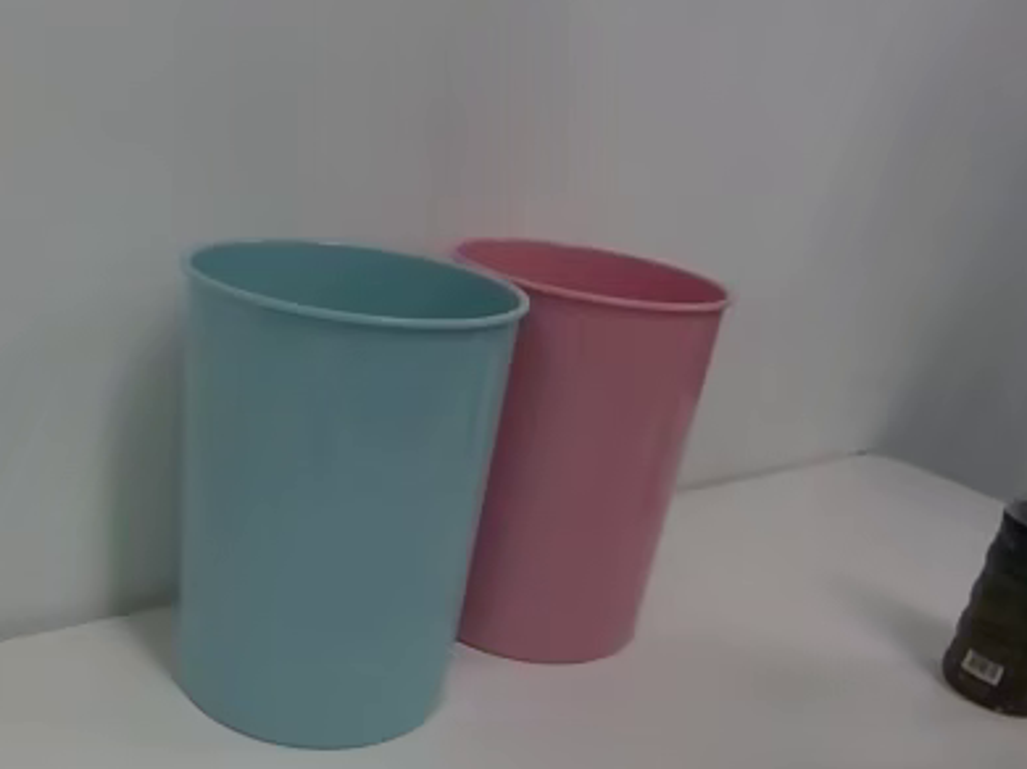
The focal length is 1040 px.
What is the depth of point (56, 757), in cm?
46.2
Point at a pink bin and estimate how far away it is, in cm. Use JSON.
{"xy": [583, 467], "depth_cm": 55.8}
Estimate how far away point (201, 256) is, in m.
0.497
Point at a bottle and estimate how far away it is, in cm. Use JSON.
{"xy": [1009, 612], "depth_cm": 60.4}
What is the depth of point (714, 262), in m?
0.783
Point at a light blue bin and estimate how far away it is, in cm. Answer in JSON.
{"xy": [333, 506], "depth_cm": 44.8}
